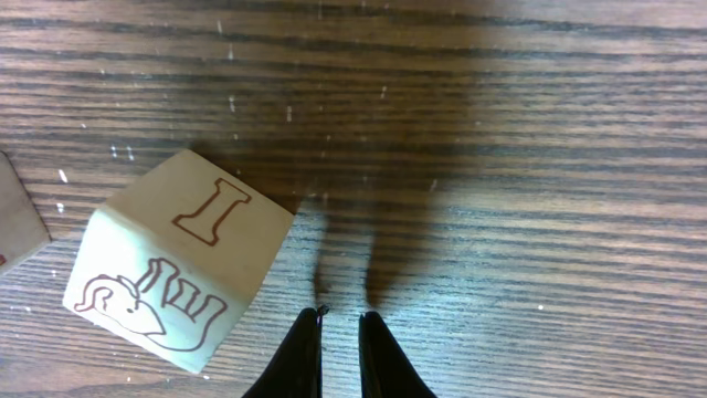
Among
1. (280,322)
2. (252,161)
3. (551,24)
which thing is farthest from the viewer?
(280,322)

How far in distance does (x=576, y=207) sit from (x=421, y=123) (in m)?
0.04

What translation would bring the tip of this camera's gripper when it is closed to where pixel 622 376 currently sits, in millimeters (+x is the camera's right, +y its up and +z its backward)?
(77, -16, -6)

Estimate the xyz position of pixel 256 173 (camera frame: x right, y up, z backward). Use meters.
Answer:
(-0.022, 0.006, -0.085)

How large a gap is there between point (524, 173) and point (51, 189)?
0.12 m

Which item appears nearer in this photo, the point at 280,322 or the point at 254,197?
the point at 254,197

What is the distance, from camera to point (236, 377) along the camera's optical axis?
0.403 ft

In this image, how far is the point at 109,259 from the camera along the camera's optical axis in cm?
6.3

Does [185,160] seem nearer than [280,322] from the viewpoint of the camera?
Yes

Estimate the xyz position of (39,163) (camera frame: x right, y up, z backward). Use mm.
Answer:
(-80, 9, -91)

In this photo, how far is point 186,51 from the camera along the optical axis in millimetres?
73

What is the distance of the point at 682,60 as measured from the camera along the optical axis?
0.06 m

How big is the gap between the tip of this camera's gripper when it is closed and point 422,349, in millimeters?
26

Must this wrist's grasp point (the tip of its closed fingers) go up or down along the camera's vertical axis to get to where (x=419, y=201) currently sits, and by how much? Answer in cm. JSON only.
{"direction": "up", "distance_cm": 3.4}

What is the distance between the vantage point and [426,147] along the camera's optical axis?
0.252 ft

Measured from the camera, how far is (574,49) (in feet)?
0.21

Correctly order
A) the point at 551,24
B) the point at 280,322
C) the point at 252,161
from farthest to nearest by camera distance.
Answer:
the point at 280,322 > the point at 252,161 > the point at 551,24

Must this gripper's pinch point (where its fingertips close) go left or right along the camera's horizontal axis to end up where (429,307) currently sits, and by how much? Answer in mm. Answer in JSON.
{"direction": "right", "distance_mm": 22}

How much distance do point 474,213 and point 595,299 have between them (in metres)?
0.04

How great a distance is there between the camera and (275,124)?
79 mm

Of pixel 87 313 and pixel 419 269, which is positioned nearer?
pixel 87 313

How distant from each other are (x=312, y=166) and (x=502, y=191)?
0.141ft

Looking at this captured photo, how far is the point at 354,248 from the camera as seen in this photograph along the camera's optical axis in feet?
0.30

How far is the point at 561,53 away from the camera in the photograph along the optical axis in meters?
0.07

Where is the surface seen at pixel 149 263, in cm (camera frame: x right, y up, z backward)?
(-3.5, -1.2, -6.2)

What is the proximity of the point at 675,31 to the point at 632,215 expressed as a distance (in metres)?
0.04
